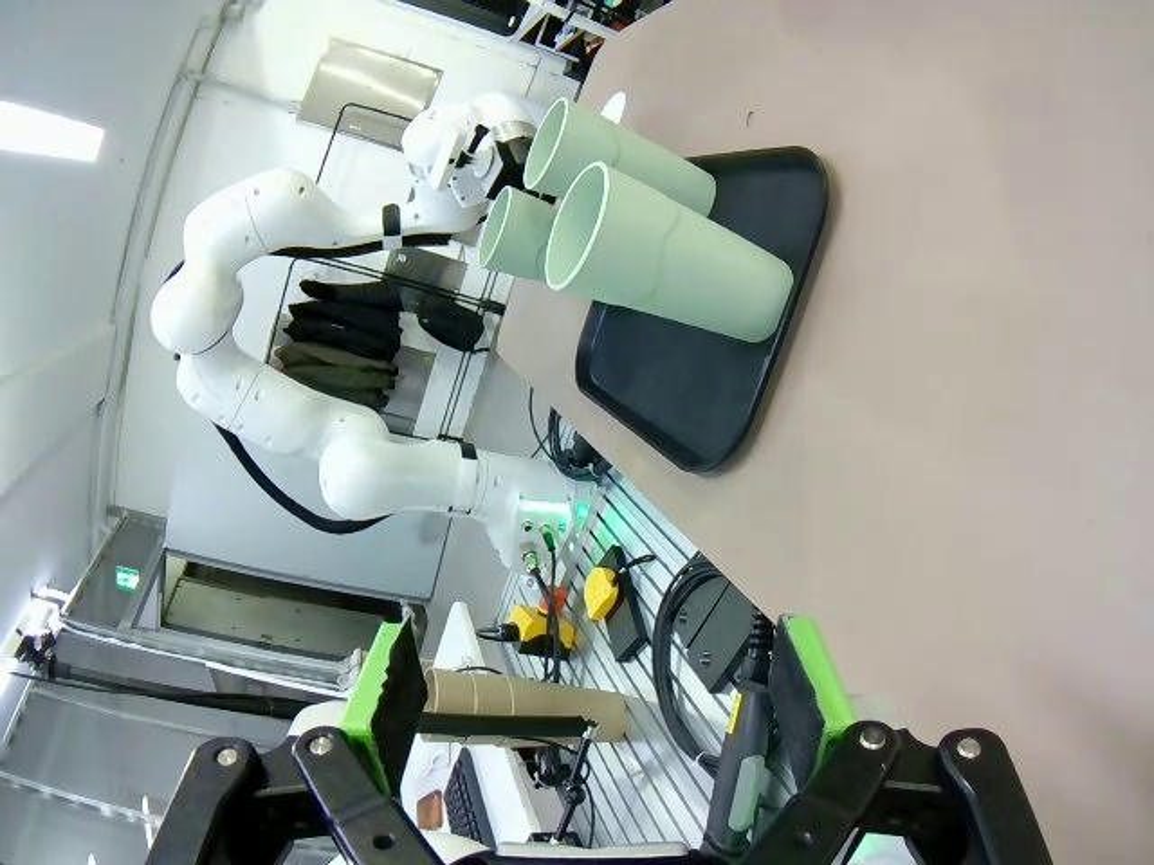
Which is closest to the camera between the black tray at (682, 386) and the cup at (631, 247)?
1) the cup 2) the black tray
1
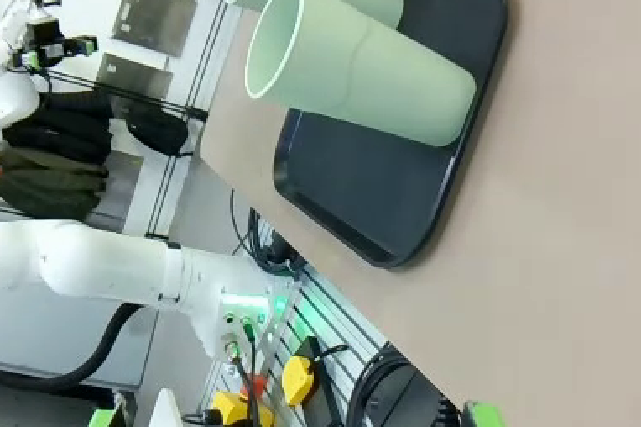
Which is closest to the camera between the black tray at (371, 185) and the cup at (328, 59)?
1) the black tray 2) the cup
2
